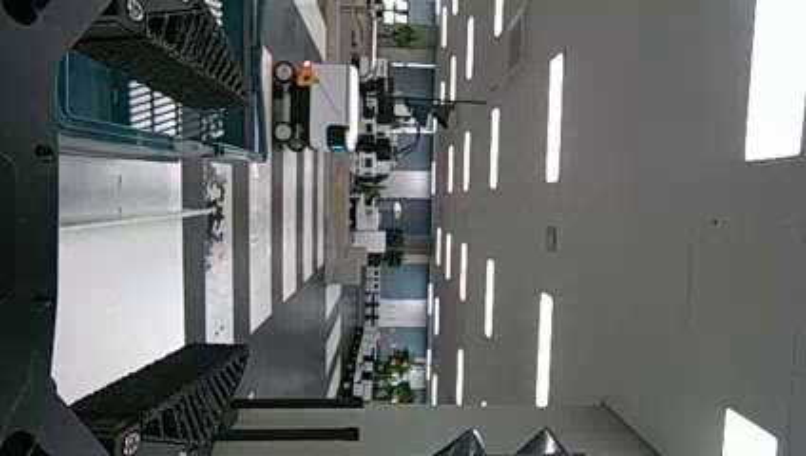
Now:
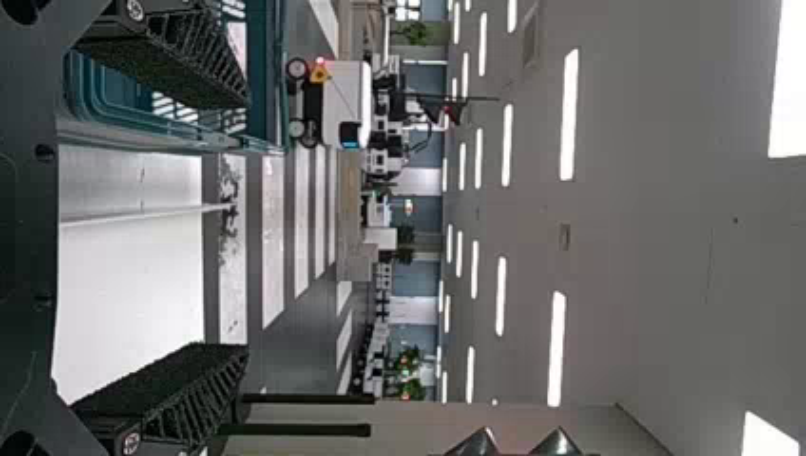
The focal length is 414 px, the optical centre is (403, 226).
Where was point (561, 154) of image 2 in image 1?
[547, 157]
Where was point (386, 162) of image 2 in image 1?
[375, 165]
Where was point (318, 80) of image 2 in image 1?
[305, 84]
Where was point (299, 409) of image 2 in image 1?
[287, 414]
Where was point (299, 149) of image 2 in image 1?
[286, 152]
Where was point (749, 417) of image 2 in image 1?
[731, 415]
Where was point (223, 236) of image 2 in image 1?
[209, 240]
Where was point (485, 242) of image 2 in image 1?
[474, 244]
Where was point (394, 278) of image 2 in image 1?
[383, 281]
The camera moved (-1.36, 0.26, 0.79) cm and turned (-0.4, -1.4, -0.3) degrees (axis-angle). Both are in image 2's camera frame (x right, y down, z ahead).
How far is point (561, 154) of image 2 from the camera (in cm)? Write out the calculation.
In image 1: (547, 157)
Lens distortion: small
With the camera's turn undone = (547, 157) rotated by (0.4, 1.4, 0.3) degrees = (559, 154)
Shift in x = 559 - 561 = -2 px, too small to triangulate
Estimated depth ~ 431.3 cm
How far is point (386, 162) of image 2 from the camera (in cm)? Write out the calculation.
In image 1: (375, 165)
Lens distortion: small
With the camera's turn undone = (375, 165) rotated by (0.4, 1.4, 0.3) degrees = (385, 162)
Shift in x = 385 - 386 = -1 px, too small to triangulate
Estimated depth ~ 940.7 cm
